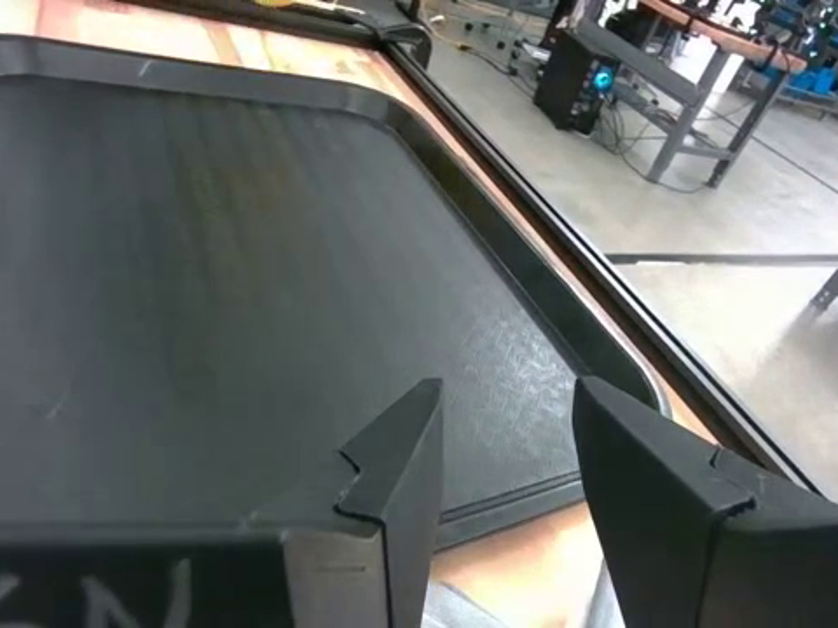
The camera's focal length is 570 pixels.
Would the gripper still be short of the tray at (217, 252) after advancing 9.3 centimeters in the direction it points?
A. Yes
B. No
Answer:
A. Yes
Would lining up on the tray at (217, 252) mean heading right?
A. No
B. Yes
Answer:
A. No
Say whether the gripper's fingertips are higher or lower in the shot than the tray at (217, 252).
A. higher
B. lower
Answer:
B. lower
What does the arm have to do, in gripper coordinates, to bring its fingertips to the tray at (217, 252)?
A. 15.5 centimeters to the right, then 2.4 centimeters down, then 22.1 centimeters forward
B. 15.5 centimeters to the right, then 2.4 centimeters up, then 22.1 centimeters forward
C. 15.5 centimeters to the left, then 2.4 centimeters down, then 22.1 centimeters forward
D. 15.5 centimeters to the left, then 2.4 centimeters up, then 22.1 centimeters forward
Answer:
C. 15.5 centimeters to the left, then 2.4 centimeters down, then 22.1 centimeters forward
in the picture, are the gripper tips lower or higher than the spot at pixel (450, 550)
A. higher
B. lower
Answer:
A. higher
